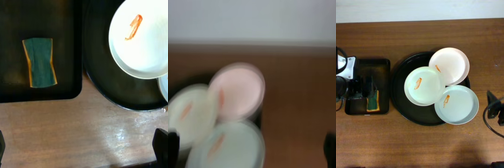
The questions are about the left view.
(1) The small tray at <67, 42> vs the sponge at <39, 62>, closer to tool tip?
Solution: sponge
